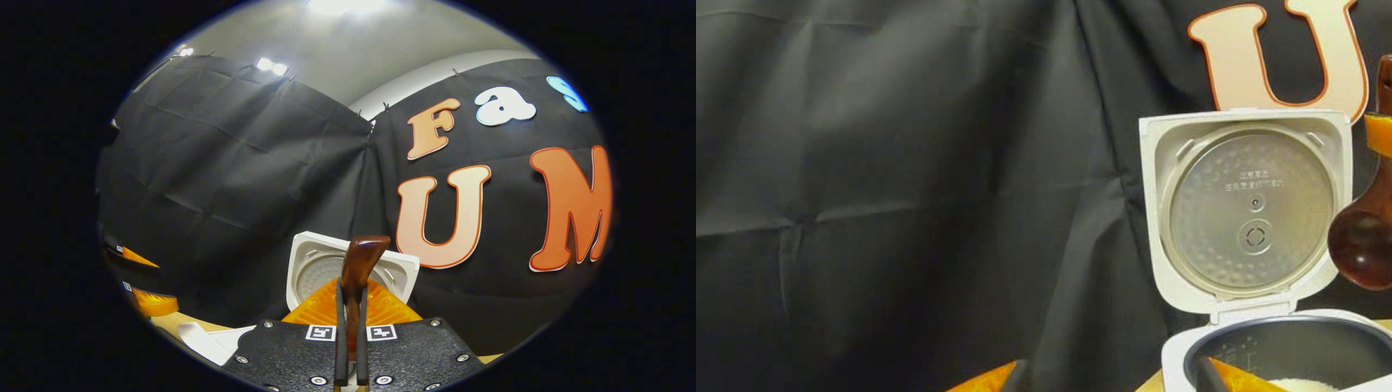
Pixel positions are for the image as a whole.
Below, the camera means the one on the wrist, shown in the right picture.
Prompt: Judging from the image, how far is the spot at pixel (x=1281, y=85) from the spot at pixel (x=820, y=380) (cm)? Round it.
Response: ~93 centimeters.

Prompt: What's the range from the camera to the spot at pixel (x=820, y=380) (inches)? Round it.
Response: ~18 inches.

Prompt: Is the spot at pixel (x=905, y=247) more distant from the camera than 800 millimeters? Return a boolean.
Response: False

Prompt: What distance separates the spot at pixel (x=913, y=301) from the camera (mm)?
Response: ~572 millimeters.

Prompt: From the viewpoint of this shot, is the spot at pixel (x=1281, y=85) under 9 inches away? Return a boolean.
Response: False

